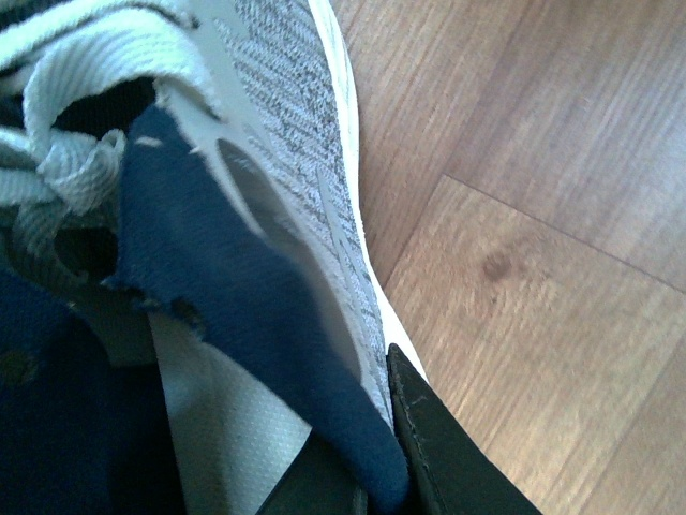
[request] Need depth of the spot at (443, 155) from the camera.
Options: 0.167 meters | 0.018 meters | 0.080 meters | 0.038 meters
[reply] 0.167 meters
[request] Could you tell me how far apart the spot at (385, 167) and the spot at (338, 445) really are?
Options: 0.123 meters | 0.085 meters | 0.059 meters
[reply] 0.123 meters
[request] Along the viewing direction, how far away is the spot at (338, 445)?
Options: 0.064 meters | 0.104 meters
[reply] 0.064 meters
